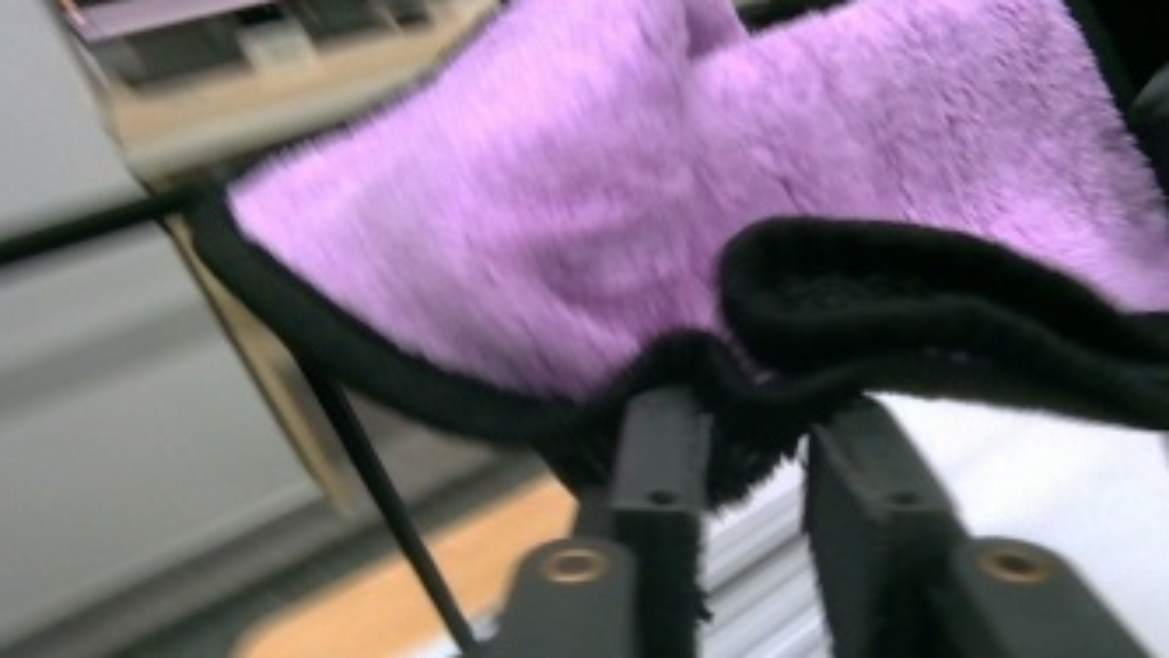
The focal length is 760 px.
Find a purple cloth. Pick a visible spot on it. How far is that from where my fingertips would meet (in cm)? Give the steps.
Where the fingertips would meet: at (737, 453), depth ≈ 11.4 cm
Purple cloth: at (509, 218), depth ≈ 13.2 cm
Forward = object depth − fingertip depth = 13.2 − 11.4 = 1.8 cm
Right of the fingertips ≈ -3.8 cm
Down from the fingertips ≈ -4.0 cm
Straight-line distance = √(forward² + right² + down²) = √(1.8² + (-3.8)² + (-4.0)²) = 5.8 cm
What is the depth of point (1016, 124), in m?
0.160
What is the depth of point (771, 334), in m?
0.118
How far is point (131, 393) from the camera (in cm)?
116.0
